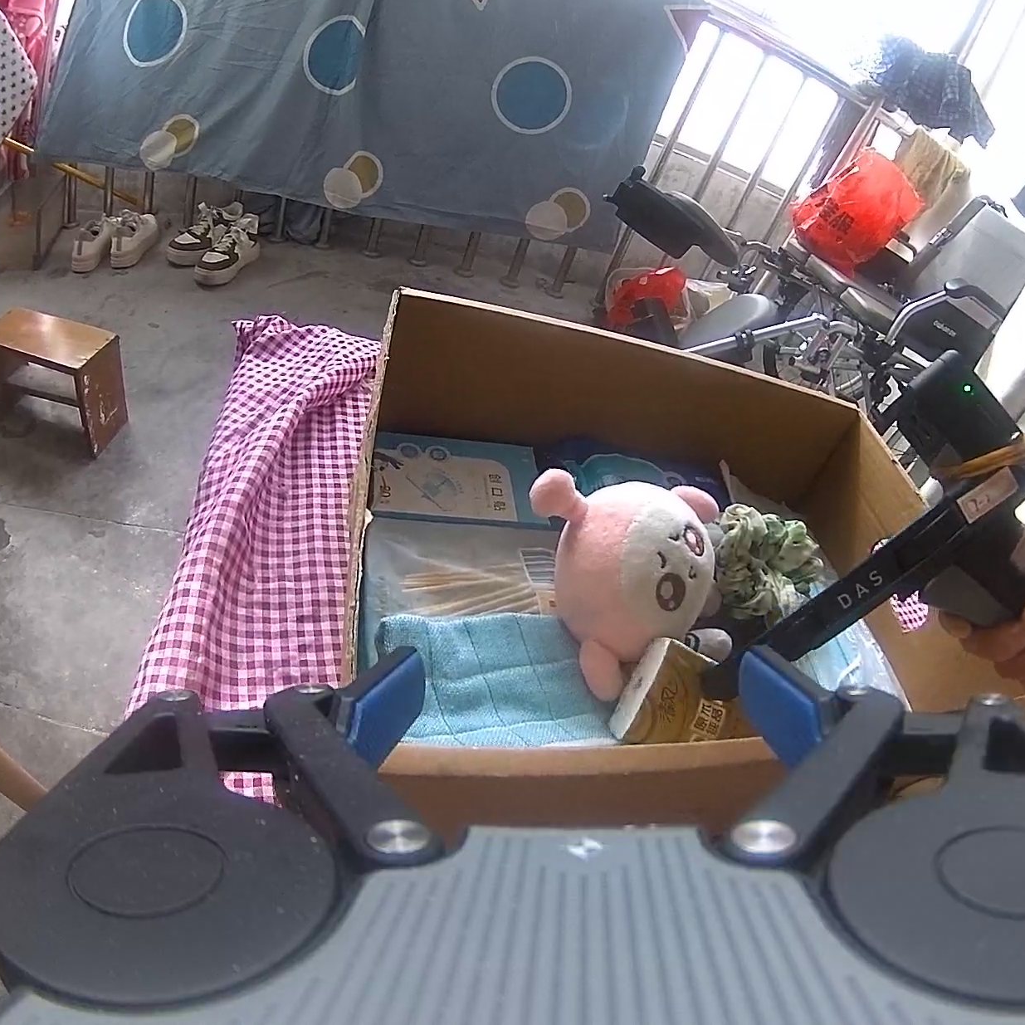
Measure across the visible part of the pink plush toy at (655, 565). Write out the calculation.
Actual size ~ 8.9 cm
Opposite edges: (555, 590), (713, 552)
Size in the image = sqrt((713 - 555)**2 + (590 - 552)**2) = 163 px
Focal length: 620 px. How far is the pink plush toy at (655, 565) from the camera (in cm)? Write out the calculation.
Depth = focal length * actual size / size in the image = 620 * 8.9 / 163 = 33.9 cm
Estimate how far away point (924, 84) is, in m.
1.076
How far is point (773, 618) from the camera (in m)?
0.390
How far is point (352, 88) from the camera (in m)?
1.264
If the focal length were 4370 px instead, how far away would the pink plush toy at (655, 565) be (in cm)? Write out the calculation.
Depth = focal length * actual size / size in the image = 4370 * 8.9 / 163 = 238.6 cm
